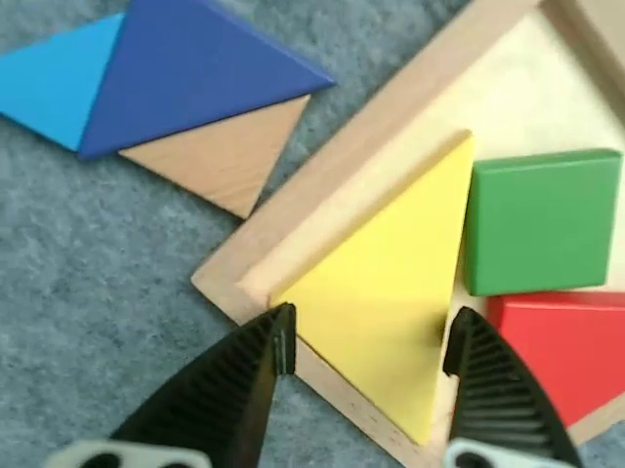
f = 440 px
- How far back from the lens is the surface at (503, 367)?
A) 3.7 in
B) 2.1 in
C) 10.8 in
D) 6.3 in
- A
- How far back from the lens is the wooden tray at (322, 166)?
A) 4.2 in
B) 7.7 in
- A
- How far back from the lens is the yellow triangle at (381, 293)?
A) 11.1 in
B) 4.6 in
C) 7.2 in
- B
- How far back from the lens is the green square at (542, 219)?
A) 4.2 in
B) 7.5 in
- A
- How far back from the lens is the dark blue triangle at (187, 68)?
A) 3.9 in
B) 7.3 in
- A
